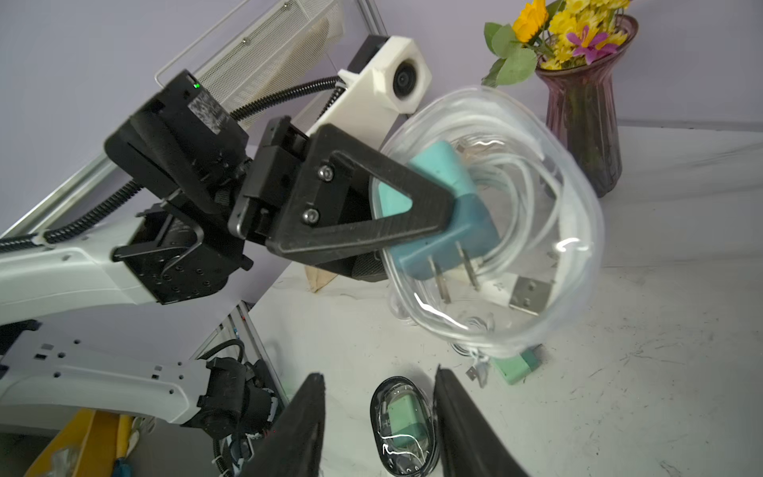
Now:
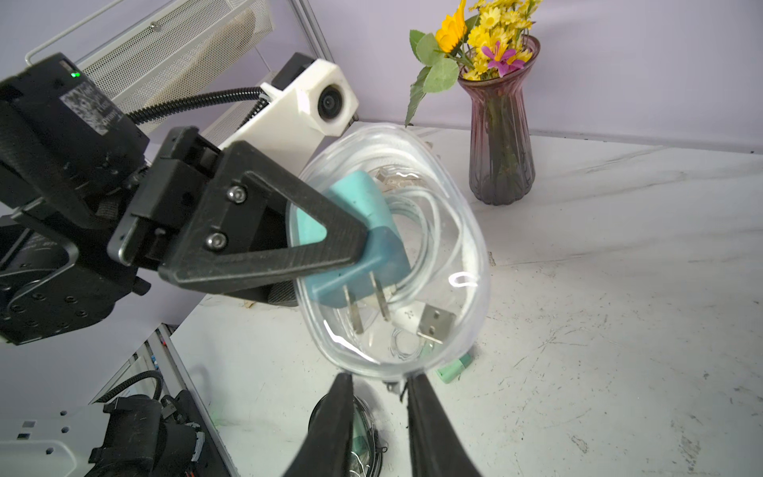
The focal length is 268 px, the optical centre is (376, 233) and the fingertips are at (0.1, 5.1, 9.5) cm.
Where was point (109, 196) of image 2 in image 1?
[222, 186]
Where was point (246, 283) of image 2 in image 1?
[337, 253]
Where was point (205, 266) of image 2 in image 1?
[303, 238]
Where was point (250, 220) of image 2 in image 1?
[337, 198]
